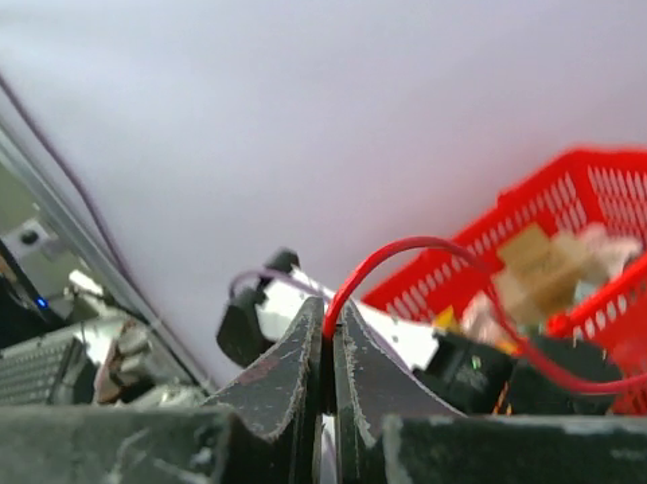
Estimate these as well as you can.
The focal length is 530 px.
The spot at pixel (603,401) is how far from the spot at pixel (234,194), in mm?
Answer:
604
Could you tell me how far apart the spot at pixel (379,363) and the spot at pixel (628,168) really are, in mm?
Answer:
792
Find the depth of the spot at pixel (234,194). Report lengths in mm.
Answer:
830
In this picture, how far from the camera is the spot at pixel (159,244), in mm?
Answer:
842
